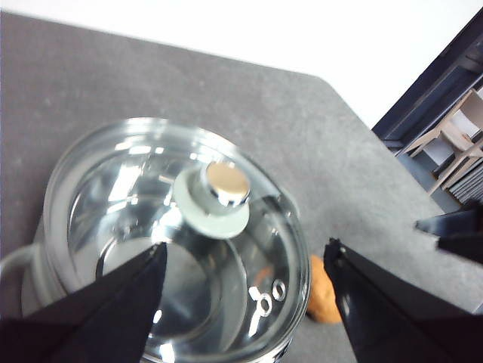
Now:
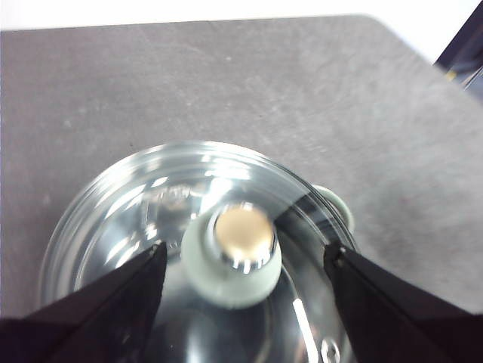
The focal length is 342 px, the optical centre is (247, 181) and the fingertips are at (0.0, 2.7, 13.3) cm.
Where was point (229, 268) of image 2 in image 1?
[213, 202]
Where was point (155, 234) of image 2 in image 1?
[136, 201]
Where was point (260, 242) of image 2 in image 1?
[238, 189]
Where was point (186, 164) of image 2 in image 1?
[176, 143]
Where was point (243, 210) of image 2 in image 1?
[228, 166]
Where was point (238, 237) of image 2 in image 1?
[223, 181]
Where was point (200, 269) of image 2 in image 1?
[186, 206]
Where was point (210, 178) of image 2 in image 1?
[194, 161]
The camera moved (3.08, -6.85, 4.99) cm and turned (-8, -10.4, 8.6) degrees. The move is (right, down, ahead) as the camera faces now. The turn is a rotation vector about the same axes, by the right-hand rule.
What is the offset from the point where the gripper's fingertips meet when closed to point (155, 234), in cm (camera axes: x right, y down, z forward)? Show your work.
Same point in image 1: (136, 201)
Lens distortion: small
With the camera's turn undone = (136, 201) rotated by (8, 10.4, -8.6) degrees = (202, 165)
Disparity in y = 165 - 234 = -69 px
Pixels from centre = 165 - 181 = -16 px
Depth = (focal length × move down - pixels from centre × move ahead) / disparity = (342 × (-6.85) - (-16) × 4.99) / (-69) = (-2342.7 - (-79.84)) / (-69) = -2262.86 / (-69) = 32.8 cm
Right of the camera = (x - centre x) × depth / focal length = (155 - 247) × 32.8 / 342 = -8.8 cm
Down from the camera = (y - centre y) × depth / focal length = (234 - 181) × 32.8 / 342 = 5.1 cm
Offset = (right, down, depth) - fingertips = (-8.8, 5.1, 32.8) - (0.0, 2.7, 13.3) = (-8.8, 2.4, 19.5) cm
Between the fingers? no
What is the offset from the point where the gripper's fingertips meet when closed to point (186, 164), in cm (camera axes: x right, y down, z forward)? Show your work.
Same point in image 1: (176, 143)
Lens distortion: small
With the camera's turn undone = (176, 143) rotated by (8, 10.4, -8.6) degrees = (230, 102)
Disparity in y = 102 - 164 = -62 px
Pixels from centre = 102 - 181 = -79 px
Depth = (focal length × move down - pixels from centre × move ahead) / disparity = (342 × (-6.85) - (-79) × 4.99) / (-62) = (-2342.7 - (-394.21)) / (-62) = -1948.49 / (-62) = 31.4 cm
Right of the camera = (x - centre x) × depth / focal length = (186 - 247) × 31.4 / 342 = -5.6 cm
Down from the camera = (y - centre y) × depth / focal length = (164 - 181) × 31.4 / 342 = -1.6 cm
Offset = (right, down, depth) - fingertips = (-5.6, -1.6, 31.4) - (0.0, 2.7, 13.3) = (-5.6, -4.3, 18.1) cm
Between the fingers? no
